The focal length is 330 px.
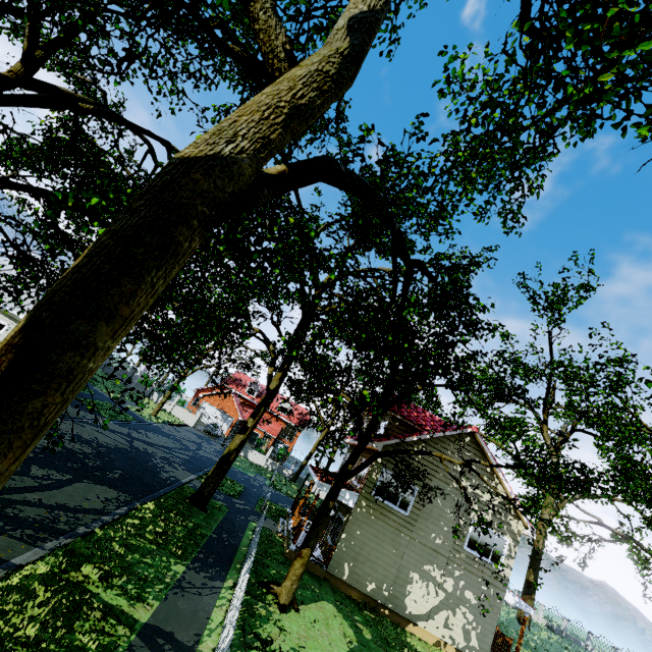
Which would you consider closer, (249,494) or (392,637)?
(392,637)

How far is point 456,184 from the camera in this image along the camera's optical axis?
17969 millimetres

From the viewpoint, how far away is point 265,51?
365 cm

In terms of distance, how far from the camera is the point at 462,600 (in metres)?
15.0

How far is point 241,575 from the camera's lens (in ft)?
34.7

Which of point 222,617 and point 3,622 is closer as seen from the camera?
point 3,622

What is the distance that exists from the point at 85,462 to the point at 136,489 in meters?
2.33

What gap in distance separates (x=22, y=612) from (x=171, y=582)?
12.6 ft

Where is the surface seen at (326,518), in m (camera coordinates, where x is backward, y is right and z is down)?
(-11.40, 0.02, 6.71)

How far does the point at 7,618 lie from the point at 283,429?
48.4 m

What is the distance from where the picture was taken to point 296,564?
1093cm

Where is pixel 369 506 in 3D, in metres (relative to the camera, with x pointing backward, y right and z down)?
(-15.74, 2.09, 8.73)

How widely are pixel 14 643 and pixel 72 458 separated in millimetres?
9228

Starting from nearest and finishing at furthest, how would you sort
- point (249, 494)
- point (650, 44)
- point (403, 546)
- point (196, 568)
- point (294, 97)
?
point (294, 97) → point (650, 44) → point (196, 568) → point (403, 546) → point (249, 494)

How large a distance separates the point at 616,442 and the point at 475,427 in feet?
86.3

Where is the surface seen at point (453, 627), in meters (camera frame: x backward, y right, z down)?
(-14.64, 5.74, 13.52)

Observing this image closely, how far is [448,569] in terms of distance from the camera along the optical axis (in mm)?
15305

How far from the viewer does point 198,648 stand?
716 cm

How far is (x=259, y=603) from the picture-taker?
33.0ft

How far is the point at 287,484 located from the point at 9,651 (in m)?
30.7

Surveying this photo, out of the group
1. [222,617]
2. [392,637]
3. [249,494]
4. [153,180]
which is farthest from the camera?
[249,494]

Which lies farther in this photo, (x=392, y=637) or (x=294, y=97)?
(x=392, y=637)

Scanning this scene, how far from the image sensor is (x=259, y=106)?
3.14 metres
